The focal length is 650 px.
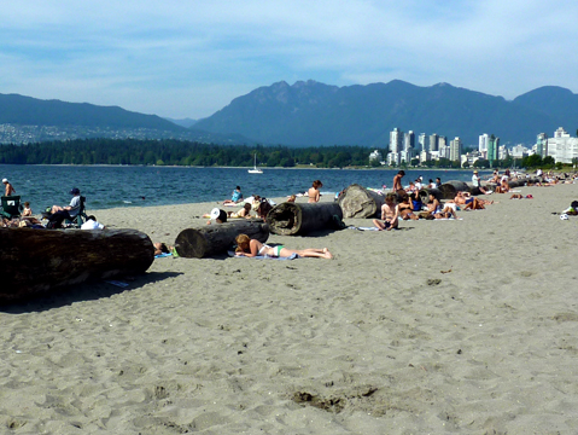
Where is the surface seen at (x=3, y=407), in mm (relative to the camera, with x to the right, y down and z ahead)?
(-2035, 1357, 4631)

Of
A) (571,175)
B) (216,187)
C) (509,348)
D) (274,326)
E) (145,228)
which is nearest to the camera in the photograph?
(509,348)

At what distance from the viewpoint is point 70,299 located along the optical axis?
835 centimetres

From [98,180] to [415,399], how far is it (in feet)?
234

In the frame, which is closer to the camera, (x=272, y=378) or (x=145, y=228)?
(x=272, y=378)

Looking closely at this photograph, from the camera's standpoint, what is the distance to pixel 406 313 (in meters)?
7.04

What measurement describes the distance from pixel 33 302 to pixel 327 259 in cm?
521

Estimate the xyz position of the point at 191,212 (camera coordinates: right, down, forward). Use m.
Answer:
(-4.24, -0.21, 28.32)

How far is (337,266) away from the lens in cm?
1078

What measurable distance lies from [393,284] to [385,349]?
3.18 m

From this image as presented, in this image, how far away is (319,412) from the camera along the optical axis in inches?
170

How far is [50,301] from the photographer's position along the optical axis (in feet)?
27.0

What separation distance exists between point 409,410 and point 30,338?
13.3ft

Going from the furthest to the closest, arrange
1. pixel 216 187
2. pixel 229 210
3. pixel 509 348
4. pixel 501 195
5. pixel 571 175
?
pixel 571 175 → pixel 216 187 → pixel 501 195 → pixel 229 210 → pixel 509 348

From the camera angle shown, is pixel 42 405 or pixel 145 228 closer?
pixel 42 405

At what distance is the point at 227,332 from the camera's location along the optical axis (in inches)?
256

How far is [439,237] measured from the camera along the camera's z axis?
14.7m

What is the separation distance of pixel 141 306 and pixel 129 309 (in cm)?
21

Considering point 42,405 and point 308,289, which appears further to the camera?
point 308,289

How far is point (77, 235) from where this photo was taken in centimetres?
882

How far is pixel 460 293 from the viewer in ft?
26.5

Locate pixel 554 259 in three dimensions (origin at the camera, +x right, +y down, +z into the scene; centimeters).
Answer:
(444, 70, 1065)

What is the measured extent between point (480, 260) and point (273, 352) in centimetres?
607
